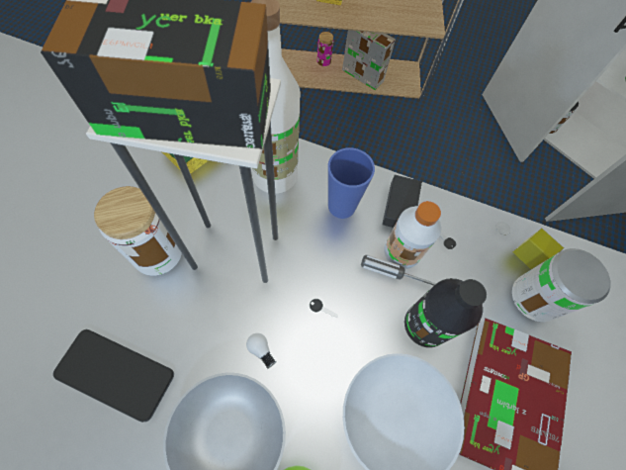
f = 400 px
<question>Please identify which of point (608,208) and the box at (401,198) is nearest the camera.</question>
<answer>the box at (401,198)</answer>
<question>Please identify which of the block at (537,248) and the jar at (135,231) is nearest the camera.</question>
<answer>the jar</answer>
<question>Please identify which of point (523,451) and point (95,142) is nearest the camera.</question>
<answer>point (523,451)</answer>
<question>Please identify which of the bottle at (413,235) and point (98,60) is nearest the camera.</question>
<answer>point (98,60)</answer>
